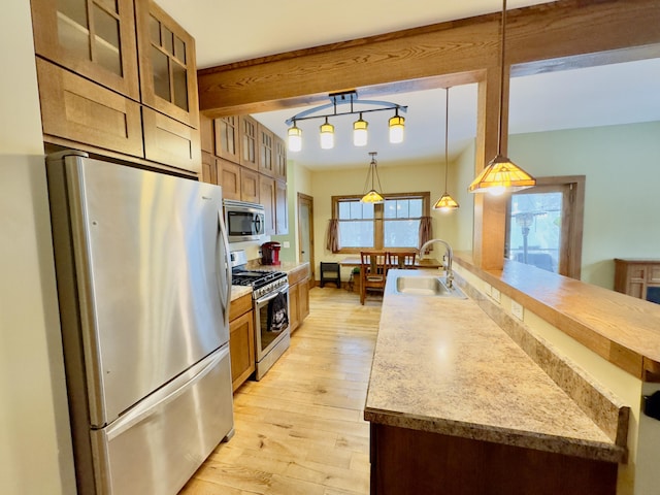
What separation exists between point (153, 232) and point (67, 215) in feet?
0.97

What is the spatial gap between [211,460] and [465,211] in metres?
4.65

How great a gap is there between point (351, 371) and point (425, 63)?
8.40ft

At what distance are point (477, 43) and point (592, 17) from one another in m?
0.57

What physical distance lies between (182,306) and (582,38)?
2.63 meters

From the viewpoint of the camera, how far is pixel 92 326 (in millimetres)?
1044

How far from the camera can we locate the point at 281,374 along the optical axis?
261 cm

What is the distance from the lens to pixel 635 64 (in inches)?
87.3

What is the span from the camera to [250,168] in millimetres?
3076

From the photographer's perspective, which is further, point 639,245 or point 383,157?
point 383,157

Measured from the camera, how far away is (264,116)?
124 inches

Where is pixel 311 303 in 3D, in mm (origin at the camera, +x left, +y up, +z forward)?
(324, -1009, 4934)

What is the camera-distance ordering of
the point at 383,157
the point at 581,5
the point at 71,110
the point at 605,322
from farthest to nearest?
the point at 383,157, the point at 581,5, the point at 71,110, the point at 605,322

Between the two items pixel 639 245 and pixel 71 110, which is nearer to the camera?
pixel 71 110

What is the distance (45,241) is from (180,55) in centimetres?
140

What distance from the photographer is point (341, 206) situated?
6371mm

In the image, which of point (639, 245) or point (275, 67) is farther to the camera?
point (639, 245)

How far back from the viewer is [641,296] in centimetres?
349

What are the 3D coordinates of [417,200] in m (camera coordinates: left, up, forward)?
(-1.90, 1.02, 6.00)

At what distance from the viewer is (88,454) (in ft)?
3.64

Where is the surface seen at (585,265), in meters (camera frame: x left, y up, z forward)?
(-3.54, -0.25, 3.81)

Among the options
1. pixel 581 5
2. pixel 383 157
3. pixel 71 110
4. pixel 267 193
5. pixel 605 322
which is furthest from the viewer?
pixel 383 157

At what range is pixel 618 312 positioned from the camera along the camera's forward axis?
92 centimetres
